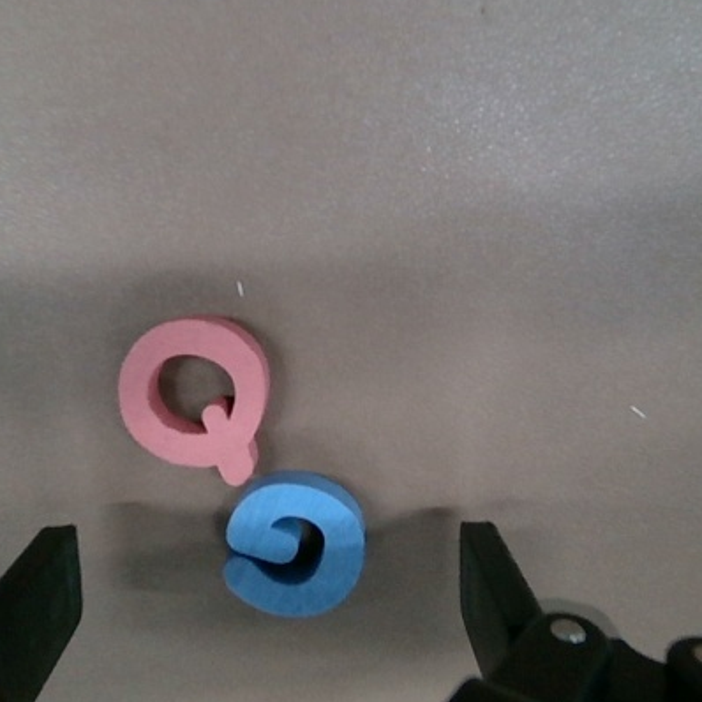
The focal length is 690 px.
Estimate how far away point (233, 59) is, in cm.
14.8
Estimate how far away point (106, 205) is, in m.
0.152
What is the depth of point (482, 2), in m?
0.145
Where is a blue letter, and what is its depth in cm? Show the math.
Location: (297, 544)
Opposite edges: (293, 617), (298, 474)
Size in the image = √((298 - 293)² + (617 - 474)²) = 143 px
Actual size ≈ 3.2 cm
Distance = focal length · actual size / size in the image = 690 · 3.2 / 143 = 15.4 cm
